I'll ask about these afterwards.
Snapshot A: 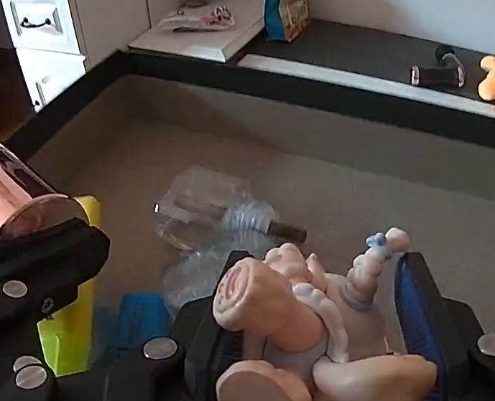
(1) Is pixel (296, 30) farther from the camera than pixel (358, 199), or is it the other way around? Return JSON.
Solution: {"answer": "pixel (296, 30)"}
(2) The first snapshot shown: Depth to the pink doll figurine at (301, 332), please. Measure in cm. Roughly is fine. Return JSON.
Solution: {"answer_cm": 9}
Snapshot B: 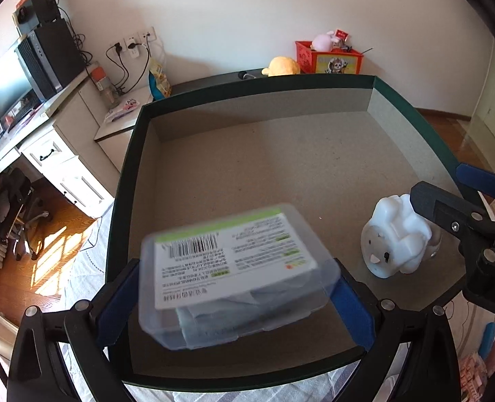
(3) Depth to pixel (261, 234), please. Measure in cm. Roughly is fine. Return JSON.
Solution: {"answer_cm": 10}
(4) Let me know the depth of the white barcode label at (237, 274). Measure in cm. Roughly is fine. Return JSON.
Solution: {"answer_cm": 8}
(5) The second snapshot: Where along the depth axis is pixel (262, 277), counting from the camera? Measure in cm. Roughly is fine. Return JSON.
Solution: {"answer_cm": 8}
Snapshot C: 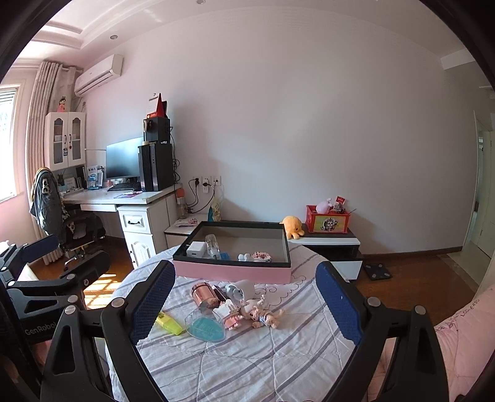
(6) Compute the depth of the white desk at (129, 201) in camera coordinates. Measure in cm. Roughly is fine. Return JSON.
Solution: {"answer_cm": 116}
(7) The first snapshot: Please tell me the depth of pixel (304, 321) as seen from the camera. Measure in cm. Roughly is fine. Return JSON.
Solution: {"answer_cm": 9}
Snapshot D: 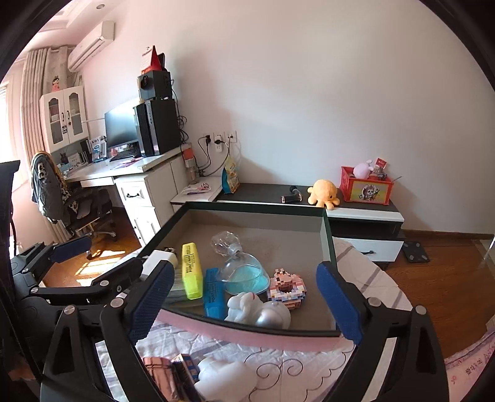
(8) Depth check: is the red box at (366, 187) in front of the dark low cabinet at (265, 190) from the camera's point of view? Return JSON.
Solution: {"answer": true}
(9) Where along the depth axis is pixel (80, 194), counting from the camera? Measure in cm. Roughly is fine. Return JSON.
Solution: {"answer_cm": 116}
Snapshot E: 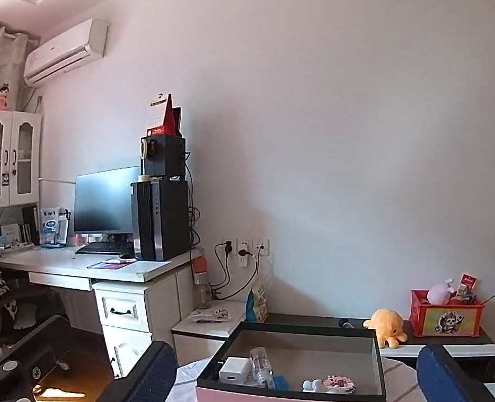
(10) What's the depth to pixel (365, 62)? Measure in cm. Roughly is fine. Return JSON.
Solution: {"answer_cm": 149}
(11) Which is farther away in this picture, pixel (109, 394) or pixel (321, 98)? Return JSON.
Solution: {"answer": "pixel (321, 98)"}
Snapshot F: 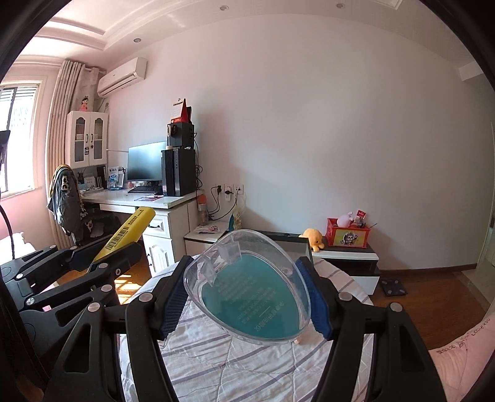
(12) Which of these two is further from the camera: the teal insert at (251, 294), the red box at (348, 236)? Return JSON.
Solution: {"answer": "red box"}
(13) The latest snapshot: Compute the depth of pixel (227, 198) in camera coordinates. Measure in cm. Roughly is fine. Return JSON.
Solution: {"answer_cm": 164}
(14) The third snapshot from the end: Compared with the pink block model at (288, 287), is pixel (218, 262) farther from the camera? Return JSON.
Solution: {"answer": true}
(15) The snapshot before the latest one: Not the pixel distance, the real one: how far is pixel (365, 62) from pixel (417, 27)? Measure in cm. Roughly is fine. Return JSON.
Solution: {"answer_cm": 38}
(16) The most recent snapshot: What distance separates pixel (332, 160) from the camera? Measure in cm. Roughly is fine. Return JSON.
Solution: {"answer_cm": 137}
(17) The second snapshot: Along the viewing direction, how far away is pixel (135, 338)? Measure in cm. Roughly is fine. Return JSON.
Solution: {"answer_cm": 9}
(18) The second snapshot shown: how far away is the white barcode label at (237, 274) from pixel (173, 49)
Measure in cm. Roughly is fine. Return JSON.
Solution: {"answer_cm": 117}
